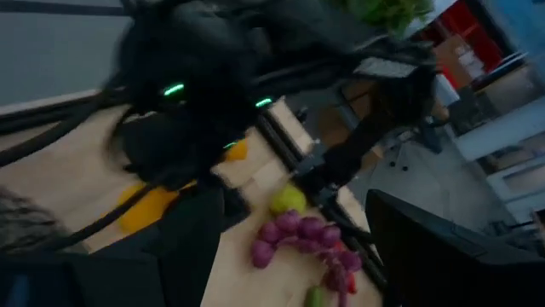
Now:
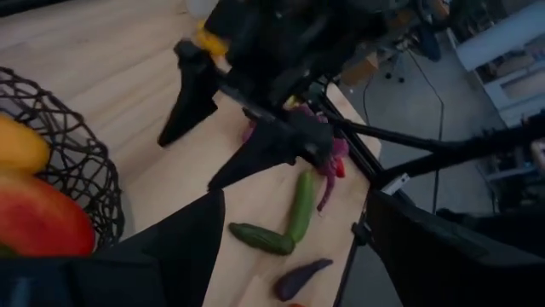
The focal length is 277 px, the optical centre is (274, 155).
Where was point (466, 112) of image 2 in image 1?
[471, 202]
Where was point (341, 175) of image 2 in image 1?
[353, 290]
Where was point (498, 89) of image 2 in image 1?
[501, 182]
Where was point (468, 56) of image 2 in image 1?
[467, 148]
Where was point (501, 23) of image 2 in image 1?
[495, 121]
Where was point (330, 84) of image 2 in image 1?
[341, 188]
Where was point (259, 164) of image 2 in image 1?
moved
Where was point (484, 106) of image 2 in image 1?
[489, 196]
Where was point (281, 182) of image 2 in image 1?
[289, 299]
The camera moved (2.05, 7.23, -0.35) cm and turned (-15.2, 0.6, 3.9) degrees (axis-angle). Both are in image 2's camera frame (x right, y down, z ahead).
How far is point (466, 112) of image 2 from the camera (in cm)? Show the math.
Same point in image 1: (471, 202)
Lens distortion: small
Corrected for the turn = (471, 202) rotated by (15.2, -0.6, -3.9) degrees = (466, 115)
Disparity in y = 115 - 112 = 3 px, too small to triangulate
Depth by eye ≈ 511.3 cm
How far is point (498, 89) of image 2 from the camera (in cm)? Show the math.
Same point in image 1: (501, 182)
Lens distortion: small
Corrected for the turn = (501, 182) rotated by (15.2, -0.6, -3.9) degrees = (499, 92)
Disparity in y = 92 - 89 = 3 px, too small to triangulate
Depth by eye ≈ 525.4 cm
